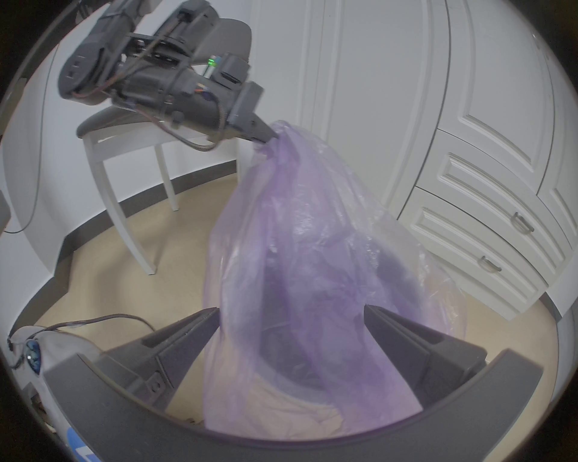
**Let me check the distance from the spot at x=342, y=92 to the spot at x=199, y=240. [millimetres] Just the number.**
697

**Checking: how far is the spot at x=388, y=158 from my camera right now? [millimetres] Just the number.**
408

**Depth reading at the spot at x=176, y=192? [millimetres] Just the number.**
753

**Checking: how far is the spot at x=403, y=195 from my camera right now? [millimetres] Just the number.**
429

**So how far is the spot at x=176, y=192 from the spot at x=388, y=158? [millimetres] Just the number.**
1007

**Quick one: depth of the spot at x=199, y=240? [millimetres] Just the number.**
512

